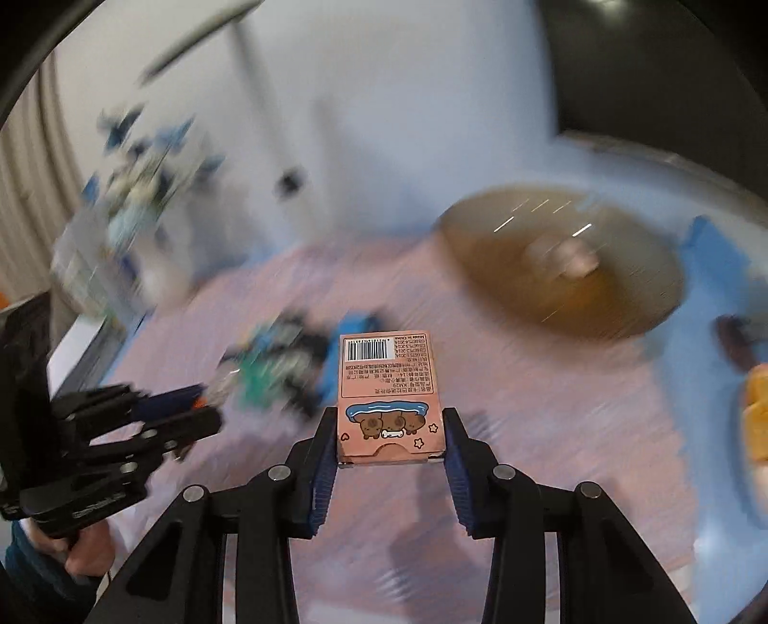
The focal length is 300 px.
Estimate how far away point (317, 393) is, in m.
0.24
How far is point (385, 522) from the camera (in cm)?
16.5
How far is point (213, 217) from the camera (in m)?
0.48
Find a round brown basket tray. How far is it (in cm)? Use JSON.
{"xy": [561, 268], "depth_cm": 29.1}
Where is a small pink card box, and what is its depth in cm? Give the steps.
Position in the image: (386, 378)
Endpoints: (337, 400), (438, 394)
Size in pixels = sqrt((438 - 337)**2 + (400 - 394)**2) = 101 px
Physical size ~ 3.8 cm
Depth = focal length * physical size / size in pixels = 300 * 3.8 / 101 = 11.3 cm
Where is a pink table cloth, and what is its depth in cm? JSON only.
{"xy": [528, 432], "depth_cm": 18.5}
